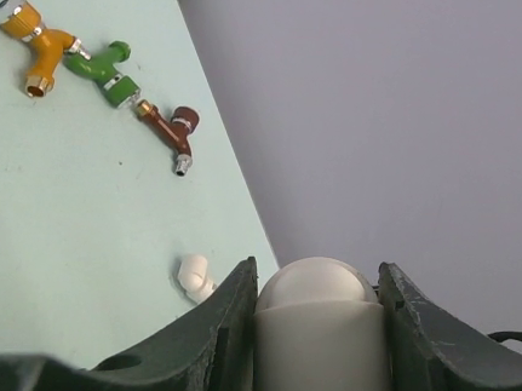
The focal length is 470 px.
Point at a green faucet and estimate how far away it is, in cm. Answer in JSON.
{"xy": [118, 86], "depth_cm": 59.2}
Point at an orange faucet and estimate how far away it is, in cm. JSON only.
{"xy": [17, 18], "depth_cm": 48.6}
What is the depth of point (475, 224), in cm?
79.5
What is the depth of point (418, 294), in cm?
11.4
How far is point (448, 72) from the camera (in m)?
0.771
